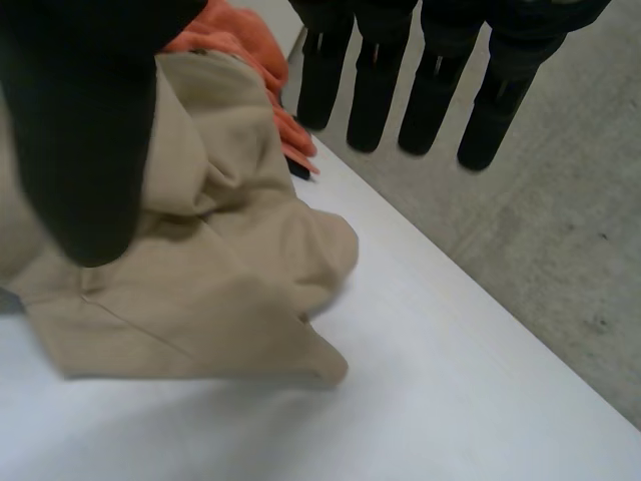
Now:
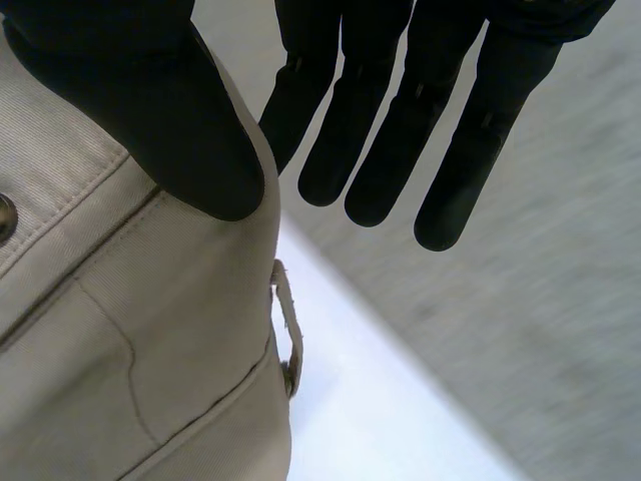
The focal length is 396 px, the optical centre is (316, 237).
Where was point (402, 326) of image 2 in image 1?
[563, 344]
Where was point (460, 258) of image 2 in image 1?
[634, 268]
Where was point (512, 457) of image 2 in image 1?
out of view
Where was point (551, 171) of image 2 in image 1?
out of view
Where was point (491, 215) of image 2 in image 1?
out of view
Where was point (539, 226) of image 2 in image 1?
out of view
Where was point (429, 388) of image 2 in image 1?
[608, 414]
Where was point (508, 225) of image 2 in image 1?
out of view
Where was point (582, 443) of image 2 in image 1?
out of view
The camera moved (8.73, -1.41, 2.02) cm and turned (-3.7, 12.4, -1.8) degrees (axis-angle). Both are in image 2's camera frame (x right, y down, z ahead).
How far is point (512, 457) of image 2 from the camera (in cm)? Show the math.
Match in image 1: out of view, so can't triangulate
Depth by eye ≈ 54.9 cm
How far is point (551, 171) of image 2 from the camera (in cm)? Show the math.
Match in image 1: out of view, so can't triangulate
Depth by eye ≈ 50.5 cm
